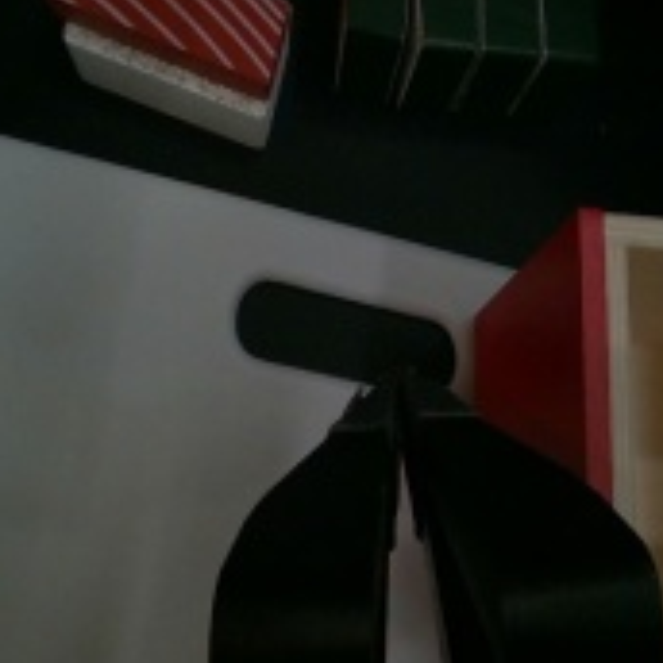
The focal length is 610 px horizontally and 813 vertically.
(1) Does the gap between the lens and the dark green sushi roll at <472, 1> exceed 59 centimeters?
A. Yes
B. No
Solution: B.
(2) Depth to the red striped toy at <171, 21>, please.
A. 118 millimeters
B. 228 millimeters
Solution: B.
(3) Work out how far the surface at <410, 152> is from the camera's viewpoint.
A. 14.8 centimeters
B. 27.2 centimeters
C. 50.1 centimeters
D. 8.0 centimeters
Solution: B.
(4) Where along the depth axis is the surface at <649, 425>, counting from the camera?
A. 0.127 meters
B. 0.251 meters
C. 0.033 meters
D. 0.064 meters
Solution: B.
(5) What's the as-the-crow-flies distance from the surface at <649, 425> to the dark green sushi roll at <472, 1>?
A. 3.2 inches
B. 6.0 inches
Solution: B.
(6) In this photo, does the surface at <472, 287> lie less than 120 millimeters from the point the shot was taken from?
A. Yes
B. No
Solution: B.
